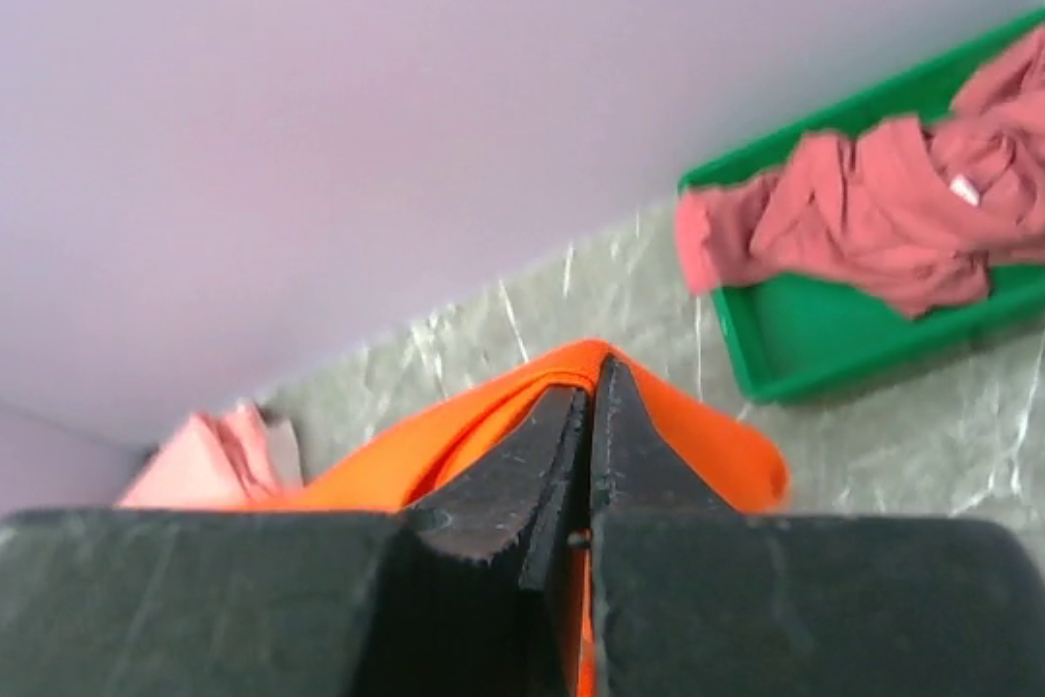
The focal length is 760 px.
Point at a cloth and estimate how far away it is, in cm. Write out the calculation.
Location: (217, 461)
Edges: (144, 469), (295, 444)
Span in pixels = sqrt((295 - 144)**2 + (469 - 444)**2) = 153 px
Real span ~ 16.3 cm
Depth = focal length * real span / span in pixels = 760 * 16.3 / 153 = 81.0 cm
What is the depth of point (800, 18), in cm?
65.4
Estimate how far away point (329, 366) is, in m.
0.911
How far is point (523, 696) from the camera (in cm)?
6.5
